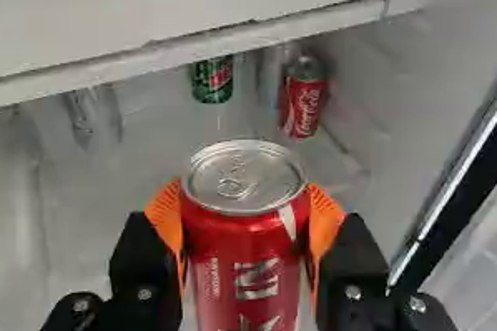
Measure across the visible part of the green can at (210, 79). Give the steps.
Real span ≈ 6.4 cm
Endpoints: (190, 79), (233, 79)
Span in pixels = 233 − 190 = 43 px
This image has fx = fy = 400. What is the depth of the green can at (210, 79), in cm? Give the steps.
Distance from the camera = focal length × real span / span in pixels = 400 × 6.4 / 43 = 59.5 cm
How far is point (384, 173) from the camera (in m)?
0.492
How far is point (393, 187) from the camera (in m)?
0.485
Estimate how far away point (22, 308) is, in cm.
30.9
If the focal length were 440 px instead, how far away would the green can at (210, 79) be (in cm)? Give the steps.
Distance from the camera = focal length × real span / span in pixels = 440 × 6.4 / 43 = 65.5 cm
